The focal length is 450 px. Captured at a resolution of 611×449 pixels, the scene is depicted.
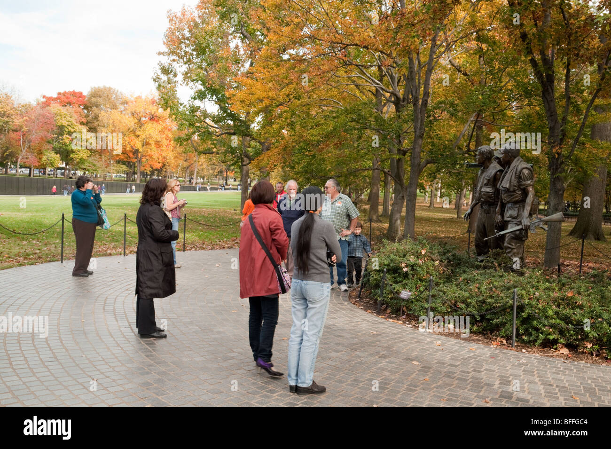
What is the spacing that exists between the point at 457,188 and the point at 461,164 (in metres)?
8.49

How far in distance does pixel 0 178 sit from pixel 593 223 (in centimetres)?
4474

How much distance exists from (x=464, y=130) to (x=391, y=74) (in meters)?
3.59

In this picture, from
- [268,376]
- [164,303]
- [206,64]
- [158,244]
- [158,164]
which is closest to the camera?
[268,376]

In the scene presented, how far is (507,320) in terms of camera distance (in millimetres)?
6691

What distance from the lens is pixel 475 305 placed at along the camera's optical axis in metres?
7.13

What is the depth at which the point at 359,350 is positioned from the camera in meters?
5.90

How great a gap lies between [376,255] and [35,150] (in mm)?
54272

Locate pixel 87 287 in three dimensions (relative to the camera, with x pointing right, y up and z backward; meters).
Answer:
(-4.20, -1.21, -8.77)

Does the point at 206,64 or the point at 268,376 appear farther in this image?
the point at 206,64

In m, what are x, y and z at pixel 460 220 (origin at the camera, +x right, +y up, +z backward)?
(11.90, 0.33, -34.94)

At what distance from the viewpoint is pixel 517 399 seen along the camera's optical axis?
449 centimetres

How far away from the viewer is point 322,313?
440cm

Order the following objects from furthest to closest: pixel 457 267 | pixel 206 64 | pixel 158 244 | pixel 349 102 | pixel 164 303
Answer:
pixel 206 64 → pixel 349 102 → pixel 457 267 → pixel 164 303 → pixel 158 244

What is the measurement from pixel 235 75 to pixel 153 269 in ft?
68.7

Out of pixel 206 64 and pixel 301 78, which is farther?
pixel 206 64

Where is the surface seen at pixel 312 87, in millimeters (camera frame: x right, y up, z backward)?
(240, 4515, -14953)

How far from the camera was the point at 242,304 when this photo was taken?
812cm

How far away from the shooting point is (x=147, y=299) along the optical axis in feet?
19.5

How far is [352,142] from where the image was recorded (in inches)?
630

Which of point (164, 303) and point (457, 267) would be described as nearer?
point (164, 303)

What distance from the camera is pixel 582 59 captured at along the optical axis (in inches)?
385

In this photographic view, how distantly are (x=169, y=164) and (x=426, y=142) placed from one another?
206ft
